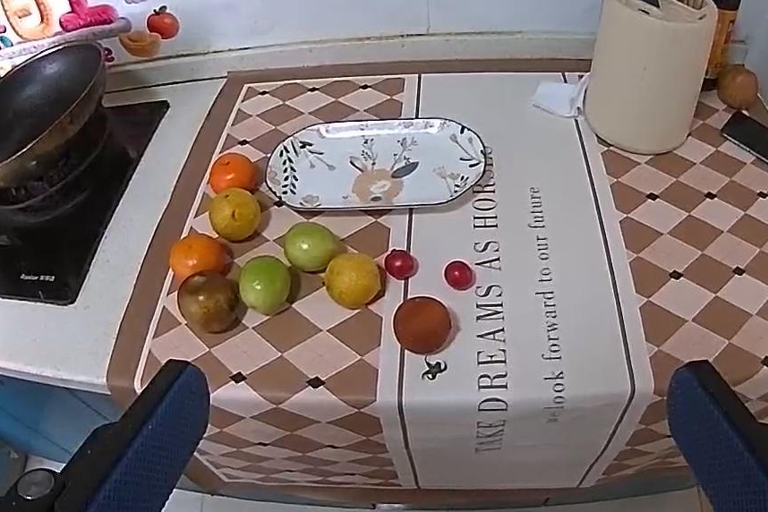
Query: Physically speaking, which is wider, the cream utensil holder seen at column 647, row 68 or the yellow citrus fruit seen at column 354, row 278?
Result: cream utensil holder
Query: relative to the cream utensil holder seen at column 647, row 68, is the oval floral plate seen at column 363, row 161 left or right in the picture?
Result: left
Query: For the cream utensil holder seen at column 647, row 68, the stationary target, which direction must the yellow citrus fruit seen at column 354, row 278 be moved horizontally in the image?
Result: right
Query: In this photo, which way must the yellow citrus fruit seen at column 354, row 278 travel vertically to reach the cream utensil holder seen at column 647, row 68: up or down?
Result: up
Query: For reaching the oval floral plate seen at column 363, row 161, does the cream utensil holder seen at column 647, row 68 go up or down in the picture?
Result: down
